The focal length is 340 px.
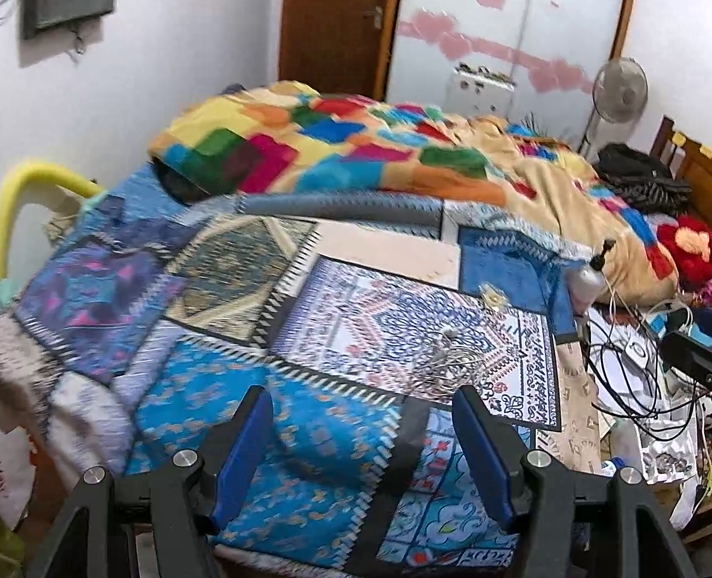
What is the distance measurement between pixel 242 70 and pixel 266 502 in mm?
2578

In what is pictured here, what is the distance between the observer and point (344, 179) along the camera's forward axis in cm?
59.5

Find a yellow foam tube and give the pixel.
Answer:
[6,211]

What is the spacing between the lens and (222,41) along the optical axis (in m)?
1.57

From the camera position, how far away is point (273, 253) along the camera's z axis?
17.85 inches

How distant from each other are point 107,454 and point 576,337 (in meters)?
0.60

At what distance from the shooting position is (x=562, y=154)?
40.88 inches

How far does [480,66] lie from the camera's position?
1531 millimetres

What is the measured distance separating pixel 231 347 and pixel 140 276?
0.18 metres

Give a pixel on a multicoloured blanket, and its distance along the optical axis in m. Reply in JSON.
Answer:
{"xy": [362, 145], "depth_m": 0.707}

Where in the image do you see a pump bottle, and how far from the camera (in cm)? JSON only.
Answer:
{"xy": [590, 279], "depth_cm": 46.5}

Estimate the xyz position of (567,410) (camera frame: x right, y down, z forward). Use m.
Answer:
(0.237, 0.134, 0.306)

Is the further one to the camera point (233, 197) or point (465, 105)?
point (465, 105)

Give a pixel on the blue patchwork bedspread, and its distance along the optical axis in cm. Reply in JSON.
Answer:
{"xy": [264, 370], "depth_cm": 31.9}

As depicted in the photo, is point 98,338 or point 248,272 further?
point 248,272

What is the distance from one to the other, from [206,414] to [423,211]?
46.0 centimetres

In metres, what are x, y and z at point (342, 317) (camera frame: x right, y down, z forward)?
(-0.015, 0.032, 0.380)

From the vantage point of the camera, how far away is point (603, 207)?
721 millimetres

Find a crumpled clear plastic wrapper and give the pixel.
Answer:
(494, 298)

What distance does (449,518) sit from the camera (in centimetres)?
27.0

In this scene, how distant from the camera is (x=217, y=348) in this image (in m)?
0.34

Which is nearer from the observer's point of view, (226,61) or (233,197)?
(233,197)
